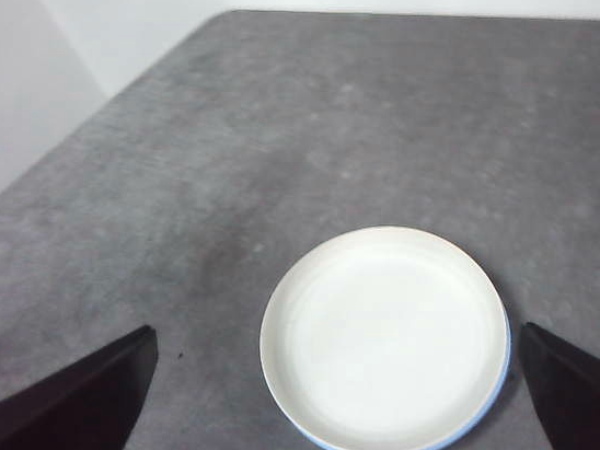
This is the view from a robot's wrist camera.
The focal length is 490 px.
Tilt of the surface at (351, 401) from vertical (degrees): 86
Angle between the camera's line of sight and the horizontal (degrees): 45
